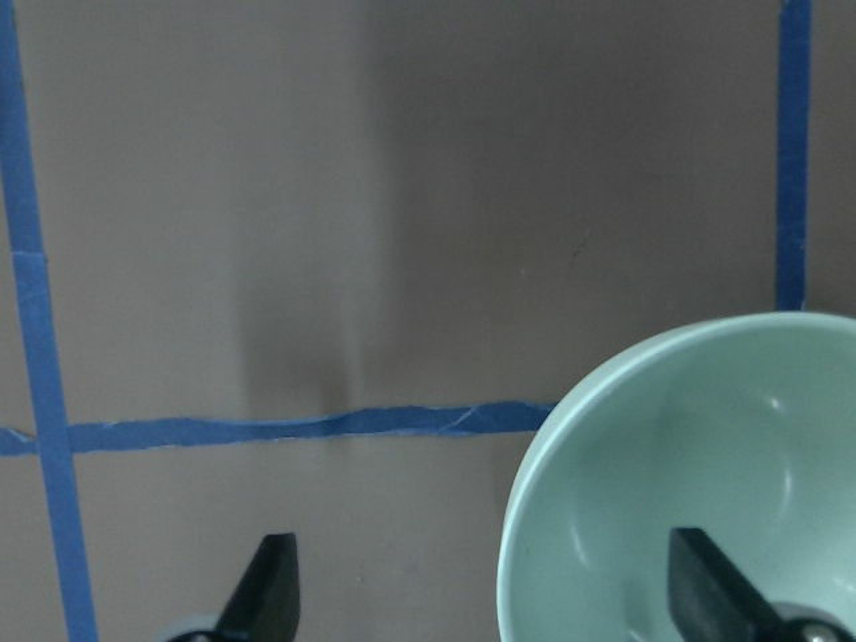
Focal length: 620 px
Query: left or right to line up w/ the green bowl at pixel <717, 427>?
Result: right
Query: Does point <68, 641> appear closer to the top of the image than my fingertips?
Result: no
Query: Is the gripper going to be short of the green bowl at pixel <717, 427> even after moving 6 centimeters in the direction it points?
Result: no
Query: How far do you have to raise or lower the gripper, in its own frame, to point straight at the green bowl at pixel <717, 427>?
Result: up by 2.1 centimeters
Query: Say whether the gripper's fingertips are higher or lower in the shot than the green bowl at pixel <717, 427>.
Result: lower
